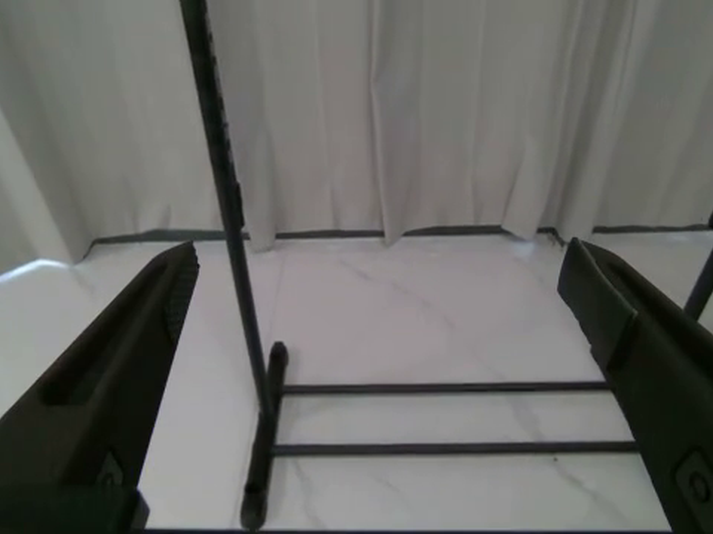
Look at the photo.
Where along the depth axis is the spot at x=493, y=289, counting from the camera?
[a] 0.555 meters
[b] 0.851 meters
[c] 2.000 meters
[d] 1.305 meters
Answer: d
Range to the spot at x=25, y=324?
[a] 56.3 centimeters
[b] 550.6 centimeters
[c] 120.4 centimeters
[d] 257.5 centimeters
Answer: c
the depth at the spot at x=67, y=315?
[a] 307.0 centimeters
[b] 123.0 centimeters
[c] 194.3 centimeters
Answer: b
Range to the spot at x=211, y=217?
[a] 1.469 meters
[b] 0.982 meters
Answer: a
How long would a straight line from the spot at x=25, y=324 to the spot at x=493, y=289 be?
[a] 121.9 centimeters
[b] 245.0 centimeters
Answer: a
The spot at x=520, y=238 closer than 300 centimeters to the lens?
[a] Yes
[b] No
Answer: a
